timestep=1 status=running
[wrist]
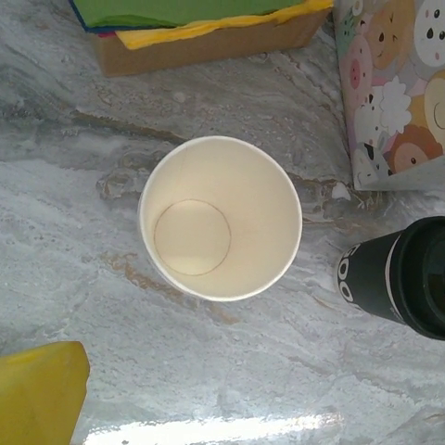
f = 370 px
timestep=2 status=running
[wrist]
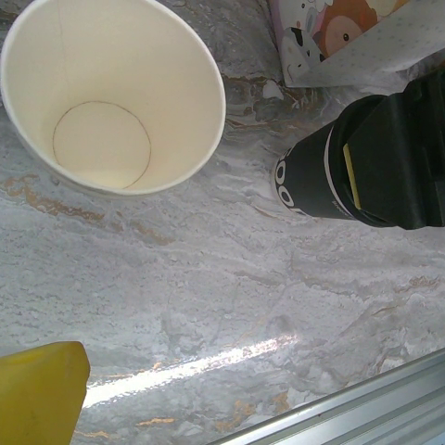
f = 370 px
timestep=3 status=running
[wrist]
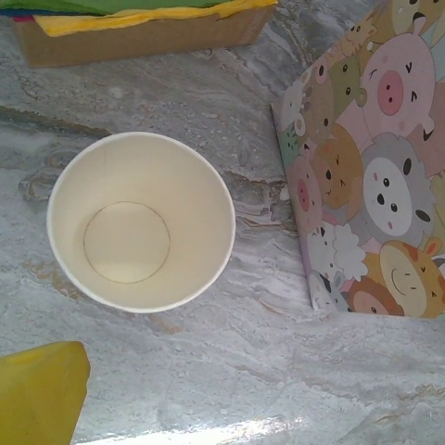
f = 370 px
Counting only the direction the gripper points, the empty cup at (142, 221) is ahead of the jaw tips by 179 mm.
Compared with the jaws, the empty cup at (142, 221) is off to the left.
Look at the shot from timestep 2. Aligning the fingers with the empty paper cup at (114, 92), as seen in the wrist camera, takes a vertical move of 47 mm up.
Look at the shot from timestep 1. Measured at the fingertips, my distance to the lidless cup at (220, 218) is 213 mm.
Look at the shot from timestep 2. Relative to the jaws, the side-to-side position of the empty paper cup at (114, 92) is 98 mm to the left.
